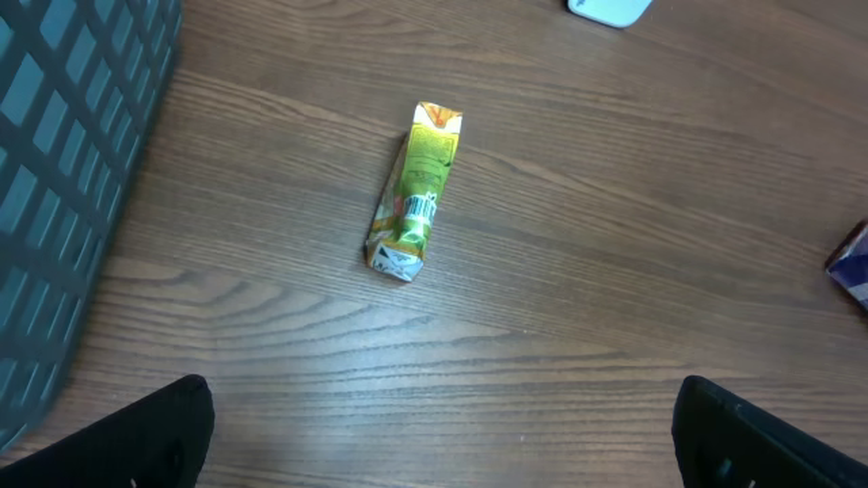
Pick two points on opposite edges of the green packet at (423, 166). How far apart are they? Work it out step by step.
True size ≈ 13.7 cm
Endpoints: (388, 273), (443, 107)
Size in the image = sqrt((443 - 388)^2 + (273 - 107)^2) = 175 px
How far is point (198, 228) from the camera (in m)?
0.322
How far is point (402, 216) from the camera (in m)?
0.314
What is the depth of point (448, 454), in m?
0.325
